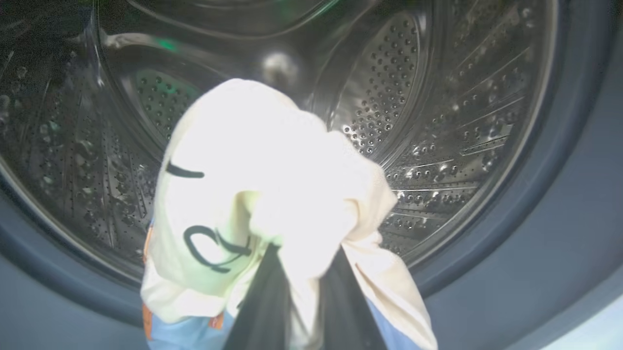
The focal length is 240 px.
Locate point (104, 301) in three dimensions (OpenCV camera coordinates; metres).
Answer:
(-0.150, 0.081, 0.163)

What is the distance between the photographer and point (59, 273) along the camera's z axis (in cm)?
14.8

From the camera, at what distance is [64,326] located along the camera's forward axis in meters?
0.134

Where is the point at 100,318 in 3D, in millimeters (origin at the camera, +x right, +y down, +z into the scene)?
(-145, 89, 153)

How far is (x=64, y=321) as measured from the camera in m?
0.135

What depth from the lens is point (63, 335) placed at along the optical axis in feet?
0.429

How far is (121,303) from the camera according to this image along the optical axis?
0.563ft

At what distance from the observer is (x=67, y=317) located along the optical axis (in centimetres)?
13.8

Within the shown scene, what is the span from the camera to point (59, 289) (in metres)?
0.142

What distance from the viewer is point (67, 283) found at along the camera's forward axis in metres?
0.149
